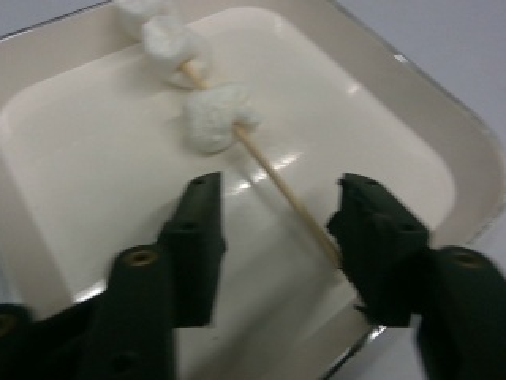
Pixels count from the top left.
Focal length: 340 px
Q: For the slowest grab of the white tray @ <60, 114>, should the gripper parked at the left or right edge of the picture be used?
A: right
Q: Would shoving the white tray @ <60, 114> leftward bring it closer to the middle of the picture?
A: no
